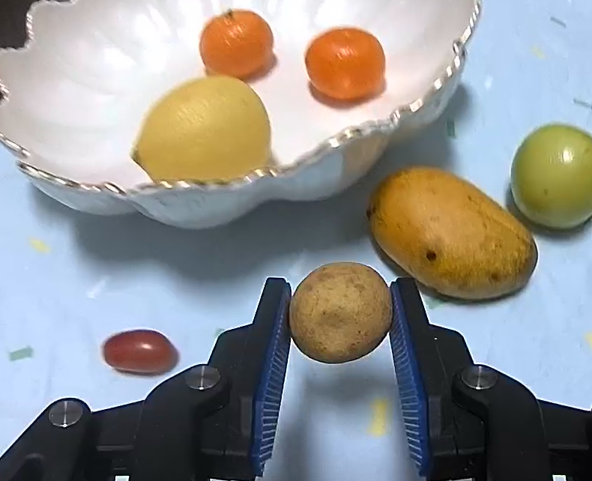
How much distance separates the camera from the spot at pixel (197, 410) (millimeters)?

It's about 74 mm away.

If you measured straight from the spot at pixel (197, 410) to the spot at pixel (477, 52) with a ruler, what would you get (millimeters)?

299 mm

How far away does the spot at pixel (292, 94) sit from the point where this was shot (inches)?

It's roughly 10.4 in from the lens.

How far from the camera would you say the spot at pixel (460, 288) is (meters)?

Looks like 0.171 m.

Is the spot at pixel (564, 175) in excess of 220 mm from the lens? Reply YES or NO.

NO.

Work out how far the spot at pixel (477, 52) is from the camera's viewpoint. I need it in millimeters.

Somewhere near 283 mm.

